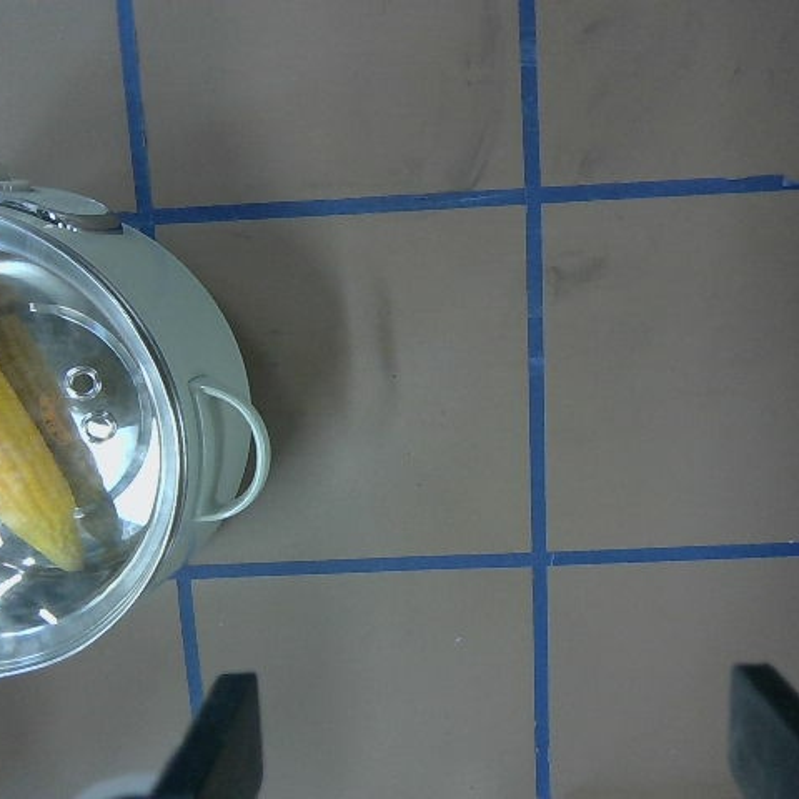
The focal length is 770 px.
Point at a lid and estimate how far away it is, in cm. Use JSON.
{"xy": [37, 420], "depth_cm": 42.9}
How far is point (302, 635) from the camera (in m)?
0.53
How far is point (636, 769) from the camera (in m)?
0.54
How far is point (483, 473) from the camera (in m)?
0.51
